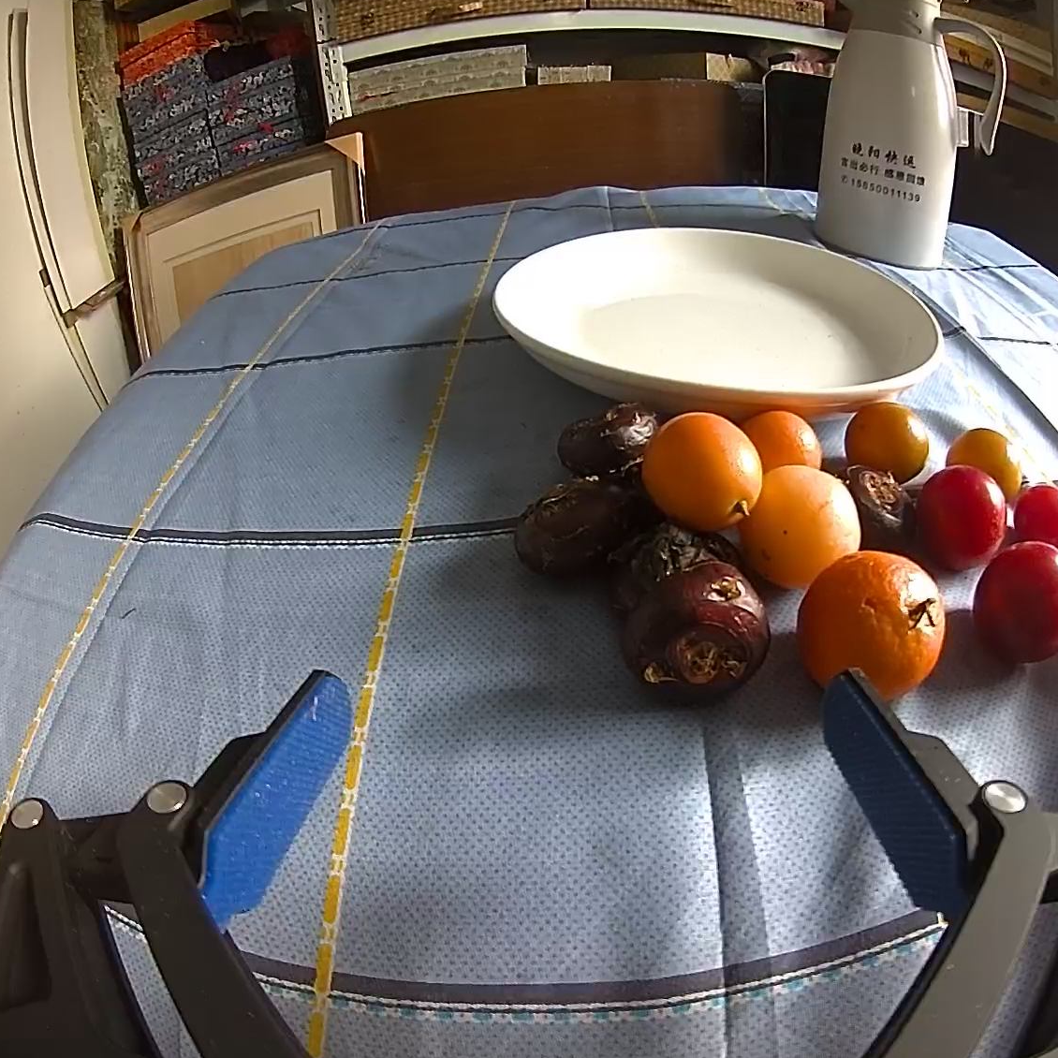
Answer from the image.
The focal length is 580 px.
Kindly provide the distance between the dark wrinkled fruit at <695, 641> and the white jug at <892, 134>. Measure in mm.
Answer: 508 mm
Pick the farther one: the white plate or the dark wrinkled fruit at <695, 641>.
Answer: the white plate
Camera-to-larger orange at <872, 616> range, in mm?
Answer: 138 mm
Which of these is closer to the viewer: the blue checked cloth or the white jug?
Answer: the blue checked cloth
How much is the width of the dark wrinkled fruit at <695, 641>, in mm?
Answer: 39 mm
